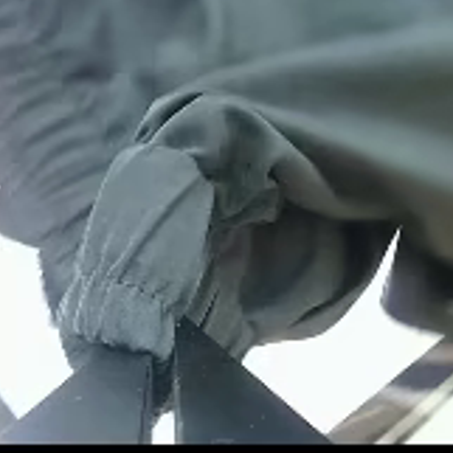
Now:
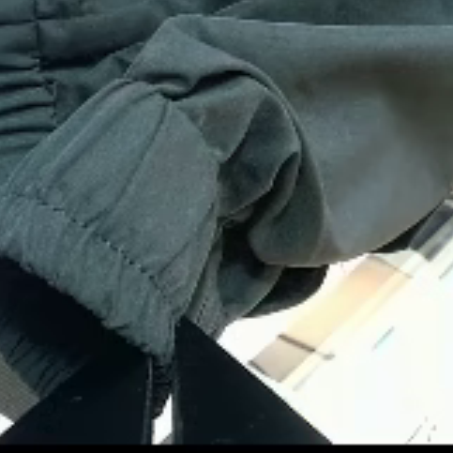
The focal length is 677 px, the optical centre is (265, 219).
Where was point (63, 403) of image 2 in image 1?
on the gripper
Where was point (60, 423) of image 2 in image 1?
on the gripper
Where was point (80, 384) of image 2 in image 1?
on the gripper
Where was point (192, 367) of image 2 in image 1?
on the gripper
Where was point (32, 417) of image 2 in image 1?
on the gripper
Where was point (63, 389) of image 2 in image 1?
on the gripper
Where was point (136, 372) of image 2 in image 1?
on the gripper
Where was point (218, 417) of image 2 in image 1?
on the gripper
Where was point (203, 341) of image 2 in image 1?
on the gripper
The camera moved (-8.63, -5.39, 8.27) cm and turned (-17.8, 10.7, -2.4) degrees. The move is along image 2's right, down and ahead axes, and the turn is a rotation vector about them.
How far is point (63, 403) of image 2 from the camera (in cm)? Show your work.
Same point in image 1: it moves with the camera, so can't triangulate
Estimated depth: about 11.0 cm
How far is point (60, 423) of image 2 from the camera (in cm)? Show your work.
Same point in image 1: it moves with the camera, so can't triangulate
Estimated depth: about 10.4 cm
